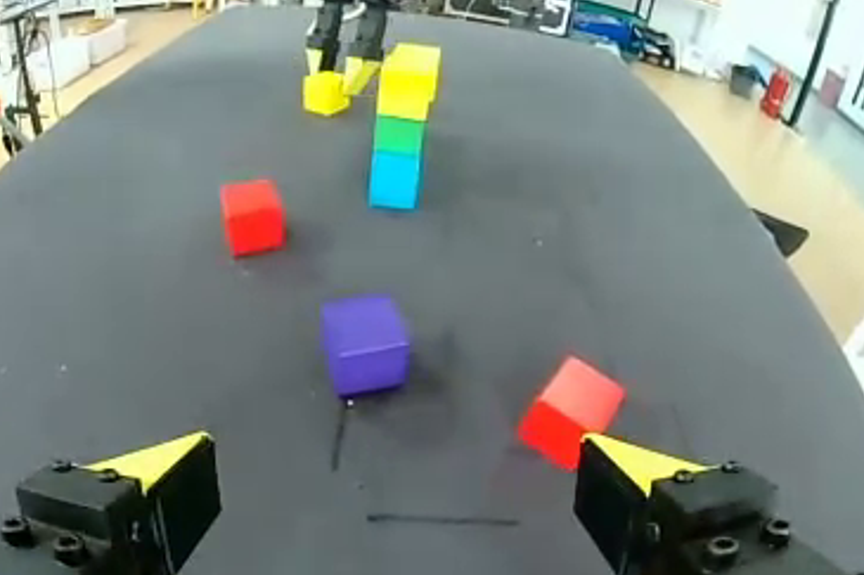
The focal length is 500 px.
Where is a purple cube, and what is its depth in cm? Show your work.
Location: (365, 344)
Edge pixels: (357, 295), (376, 393)
Size in the image = √((376 − 357)² + (393 − 295)²) = 100 px
Actual size ≈ 4.2 cm
Depth = focal length × actual size / size in the image = 500 × 4.2 / 100 = 21.0 cm
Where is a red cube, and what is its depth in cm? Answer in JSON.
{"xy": [569, 410], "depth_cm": 17.9}
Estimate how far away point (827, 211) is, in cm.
219.7
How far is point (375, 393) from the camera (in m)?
0.212
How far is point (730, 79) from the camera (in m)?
3.662
